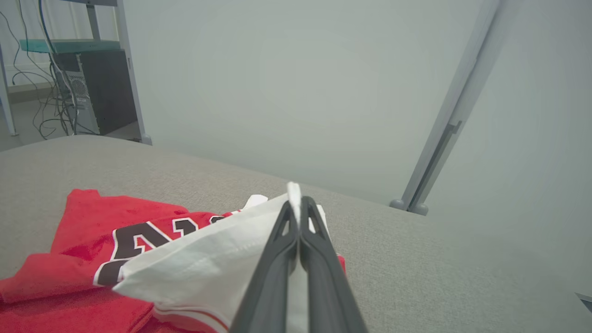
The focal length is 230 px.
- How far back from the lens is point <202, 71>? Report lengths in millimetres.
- It's about 661 mm away.
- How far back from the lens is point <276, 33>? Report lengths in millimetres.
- It's about 565 mm away.
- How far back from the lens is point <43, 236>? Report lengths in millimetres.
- It's about 249 mm away.
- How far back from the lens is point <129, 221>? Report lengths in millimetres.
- It's about 245 mm away.
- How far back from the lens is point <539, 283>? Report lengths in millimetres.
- It's about 299 mm away.
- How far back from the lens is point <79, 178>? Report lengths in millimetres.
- It's about 353 mm away.
